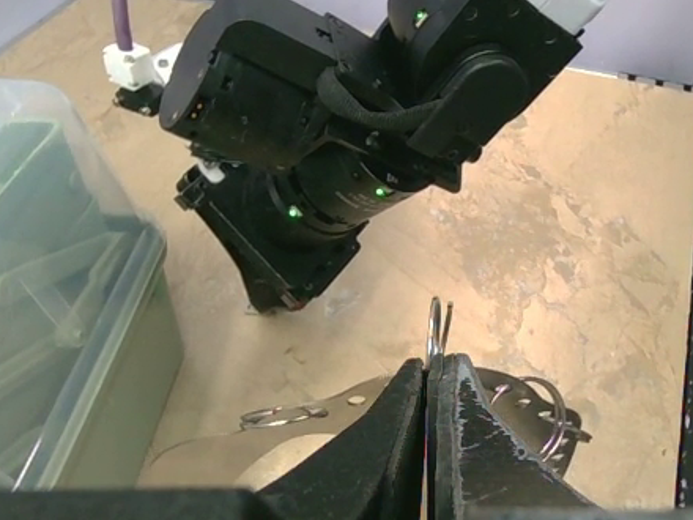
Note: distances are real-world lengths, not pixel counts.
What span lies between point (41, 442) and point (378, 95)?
20.7 cm

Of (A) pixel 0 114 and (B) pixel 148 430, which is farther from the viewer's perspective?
(B) pixel 148 430

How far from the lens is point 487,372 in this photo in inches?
17.36

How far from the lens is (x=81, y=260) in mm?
356

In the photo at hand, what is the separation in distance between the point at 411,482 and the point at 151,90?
326 millimetres

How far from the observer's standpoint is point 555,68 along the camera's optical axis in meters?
0.280

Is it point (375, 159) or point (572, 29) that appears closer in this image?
point (572, 29)

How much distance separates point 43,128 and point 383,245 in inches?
10.31

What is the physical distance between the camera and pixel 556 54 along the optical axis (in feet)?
0.905

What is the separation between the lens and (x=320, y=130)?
11.90 inches

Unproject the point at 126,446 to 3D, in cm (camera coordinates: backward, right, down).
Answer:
(-40.3, -11.8, 10.3)

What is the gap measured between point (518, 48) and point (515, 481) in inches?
9.10

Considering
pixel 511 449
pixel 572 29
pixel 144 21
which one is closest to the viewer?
pixel 511 449

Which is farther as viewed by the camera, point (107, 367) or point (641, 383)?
point (641, 383)

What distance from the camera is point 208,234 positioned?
0.558 meters

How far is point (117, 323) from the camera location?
1.193 ft

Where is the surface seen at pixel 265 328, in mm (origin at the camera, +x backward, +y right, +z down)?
(-491, -54, 48)

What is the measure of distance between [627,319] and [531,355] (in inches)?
3.11

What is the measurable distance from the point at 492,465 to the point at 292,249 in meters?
0.312

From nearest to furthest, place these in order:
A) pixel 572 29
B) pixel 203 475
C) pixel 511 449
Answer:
1. pixel 511 449
2. pixel 572 29
3. pixel 203 475

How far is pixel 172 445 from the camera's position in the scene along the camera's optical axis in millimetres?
439

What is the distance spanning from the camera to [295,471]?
8.8cm

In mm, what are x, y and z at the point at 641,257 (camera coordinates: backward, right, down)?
(-497, 230, -2)
